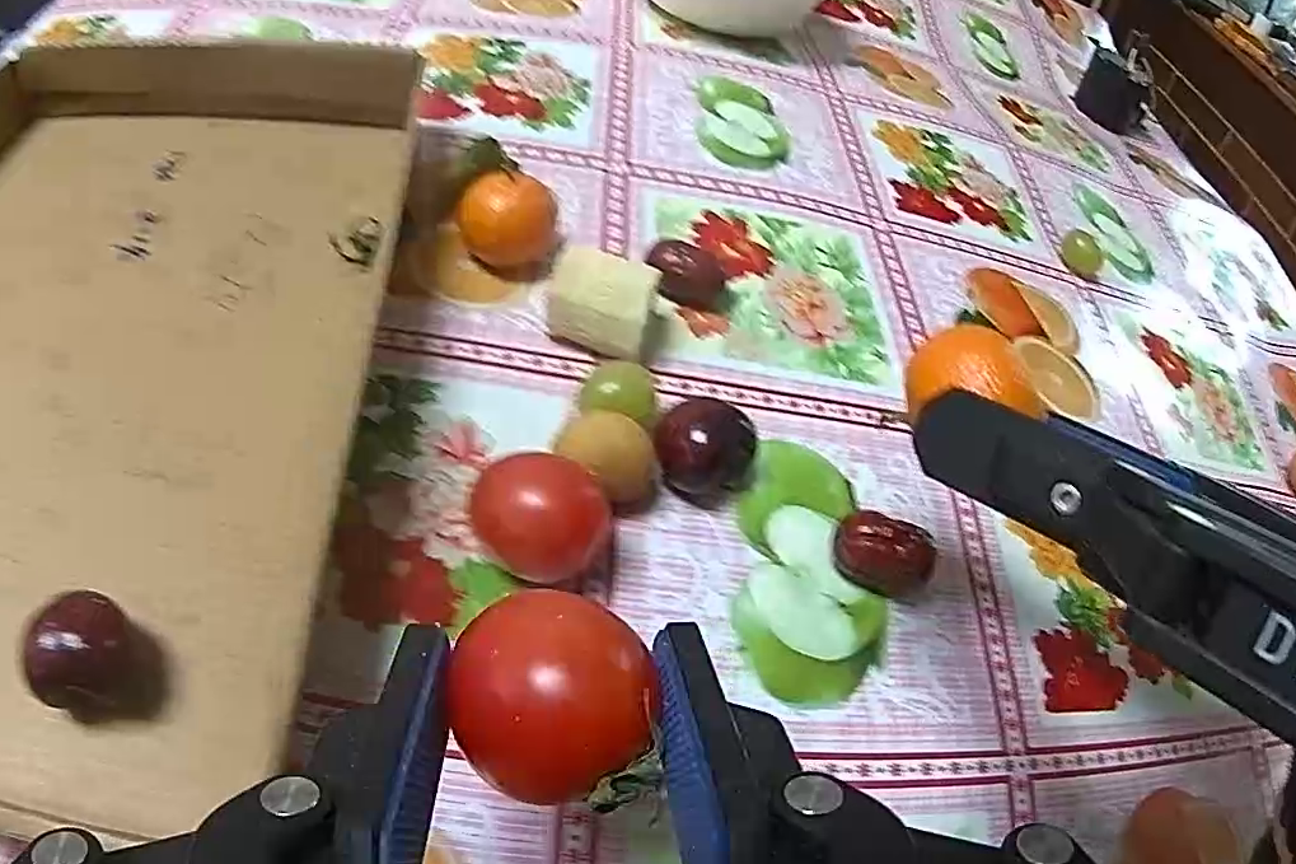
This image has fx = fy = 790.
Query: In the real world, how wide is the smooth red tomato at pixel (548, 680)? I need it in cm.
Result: 3.1
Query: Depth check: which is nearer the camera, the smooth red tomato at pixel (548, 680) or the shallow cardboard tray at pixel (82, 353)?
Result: smooth red tomato
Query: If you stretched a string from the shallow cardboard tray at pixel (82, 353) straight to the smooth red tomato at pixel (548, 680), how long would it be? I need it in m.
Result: 0.194
